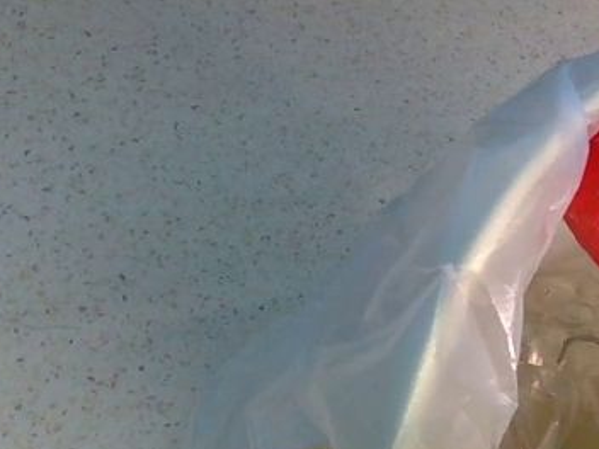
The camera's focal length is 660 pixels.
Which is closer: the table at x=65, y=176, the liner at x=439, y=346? The liner
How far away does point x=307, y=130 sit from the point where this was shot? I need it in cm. 44.3 cm
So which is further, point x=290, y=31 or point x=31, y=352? Point x=290, y=31
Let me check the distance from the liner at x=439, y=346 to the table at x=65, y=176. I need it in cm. 35.7 cm
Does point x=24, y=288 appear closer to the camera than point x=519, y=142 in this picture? No
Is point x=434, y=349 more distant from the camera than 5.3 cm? Yes
